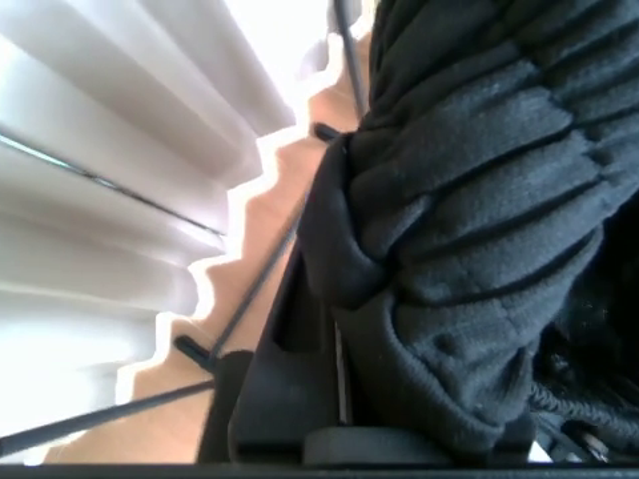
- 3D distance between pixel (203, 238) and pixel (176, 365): 0.41 metres
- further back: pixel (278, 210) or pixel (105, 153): pixel (278, 210)
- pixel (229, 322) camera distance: 1.24 metres
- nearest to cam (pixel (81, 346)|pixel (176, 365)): pixel (81, 346)
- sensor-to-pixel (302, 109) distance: 1.23 metres
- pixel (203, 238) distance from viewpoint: 1.10 metres
